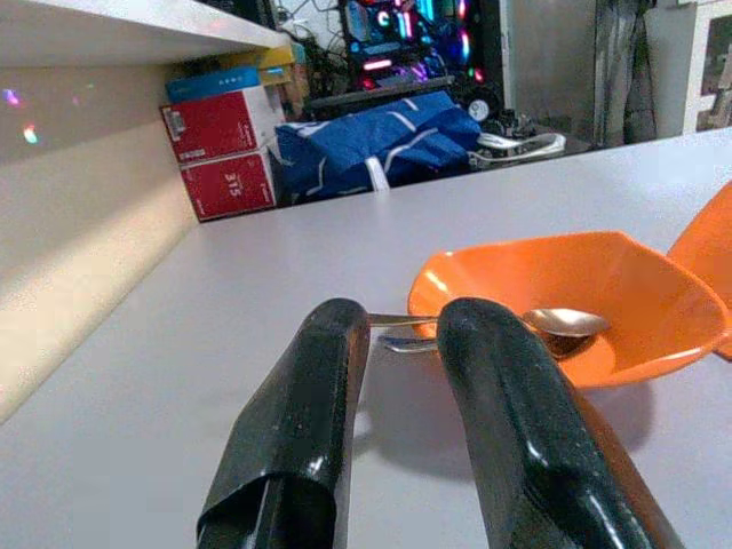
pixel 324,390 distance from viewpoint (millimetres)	68
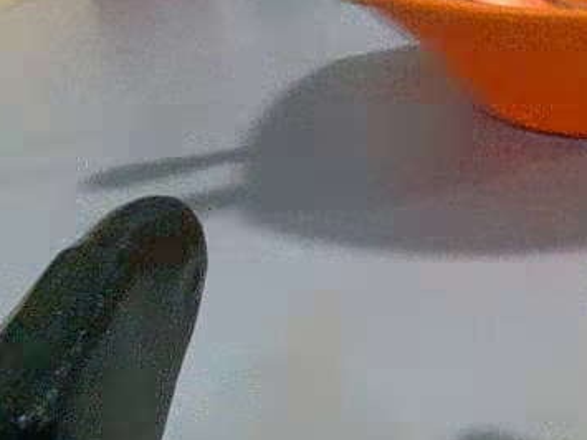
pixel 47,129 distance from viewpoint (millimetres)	315
